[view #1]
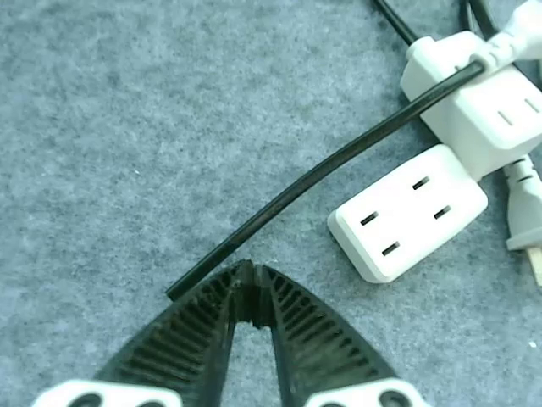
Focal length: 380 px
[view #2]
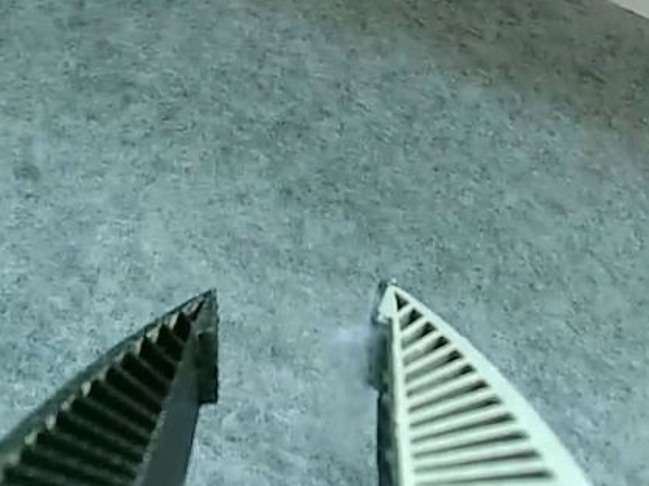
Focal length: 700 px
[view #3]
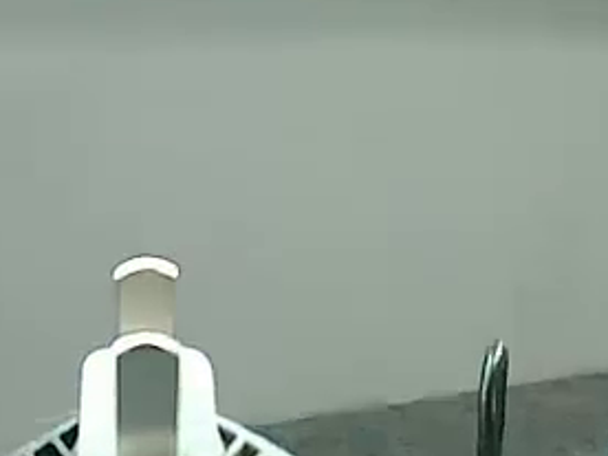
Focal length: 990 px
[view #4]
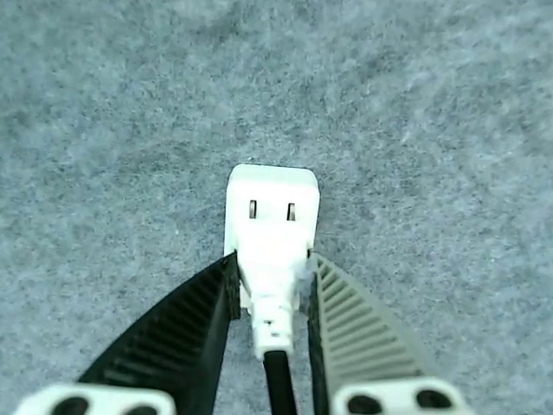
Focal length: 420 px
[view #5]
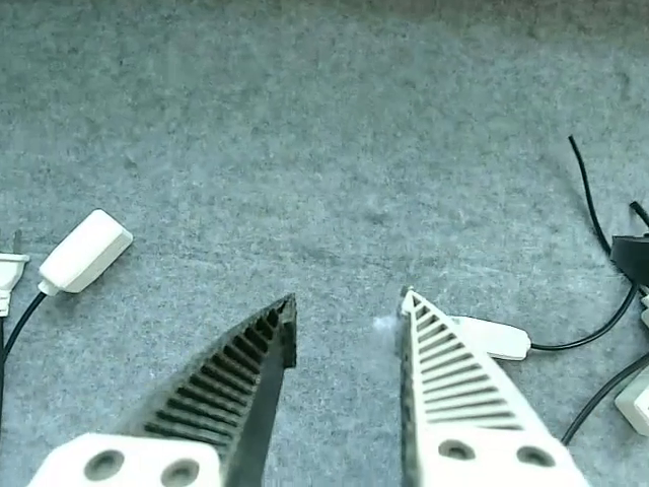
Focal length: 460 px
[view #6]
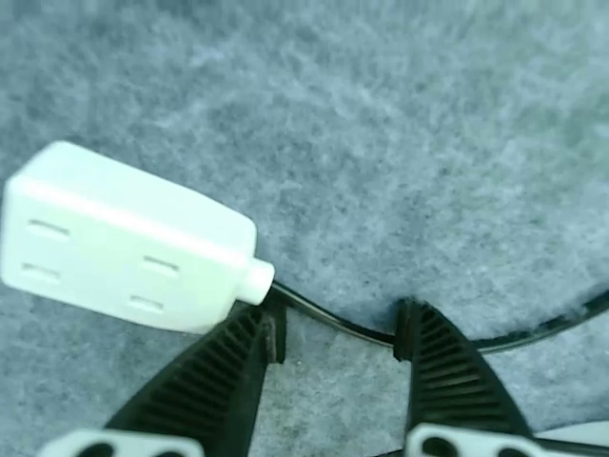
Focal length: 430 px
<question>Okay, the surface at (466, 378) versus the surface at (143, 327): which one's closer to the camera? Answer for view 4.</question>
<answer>the surface at (143, 327)</answer>
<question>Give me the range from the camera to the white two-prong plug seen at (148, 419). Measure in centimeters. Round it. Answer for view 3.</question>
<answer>11 centimeters, roughly.</answer>
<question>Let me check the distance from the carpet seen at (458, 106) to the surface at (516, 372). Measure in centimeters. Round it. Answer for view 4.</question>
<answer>Somewhere around 11 centimeters.</answer>
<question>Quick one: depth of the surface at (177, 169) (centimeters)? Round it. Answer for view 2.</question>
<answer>That's 23 centimeters.</answer>
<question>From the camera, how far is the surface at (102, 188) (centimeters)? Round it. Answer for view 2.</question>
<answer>Somewhere near 22 centimeters.</answer>
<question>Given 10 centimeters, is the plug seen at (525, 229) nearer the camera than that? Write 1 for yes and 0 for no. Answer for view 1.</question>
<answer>0</answer>
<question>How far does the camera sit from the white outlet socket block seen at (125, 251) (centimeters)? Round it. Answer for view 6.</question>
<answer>I'd say 9 centimeters.</answer>
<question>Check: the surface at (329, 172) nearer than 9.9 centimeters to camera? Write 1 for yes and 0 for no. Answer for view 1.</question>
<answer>0</answer>
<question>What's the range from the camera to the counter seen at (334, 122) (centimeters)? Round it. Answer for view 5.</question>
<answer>33 centimeters from the camera.</answer>
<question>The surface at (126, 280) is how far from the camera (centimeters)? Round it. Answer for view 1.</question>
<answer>About 13 centimeters from the camera.</answer>
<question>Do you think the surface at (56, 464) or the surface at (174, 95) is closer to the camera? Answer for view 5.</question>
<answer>Pretty sure it's the surface at (56, 464).</answer>
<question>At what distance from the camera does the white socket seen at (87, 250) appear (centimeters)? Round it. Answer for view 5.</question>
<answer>26 centimeters or so.</answer>
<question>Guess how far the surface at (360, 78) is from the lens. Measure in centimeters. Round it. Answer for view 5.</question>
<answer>34 centimeters, roughly.</answer>
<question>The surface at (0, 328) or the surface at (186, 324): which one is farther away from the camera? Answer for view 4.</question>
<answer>The surface at (0, 328).</answer>
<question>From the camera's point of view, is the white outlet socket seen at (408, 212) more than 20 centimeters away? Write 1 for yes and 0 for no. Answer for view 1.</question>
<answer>0</answer>
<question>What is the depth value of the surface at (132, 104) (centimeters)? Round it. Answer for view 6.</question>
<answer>9 centimeters from the camera.</answer>
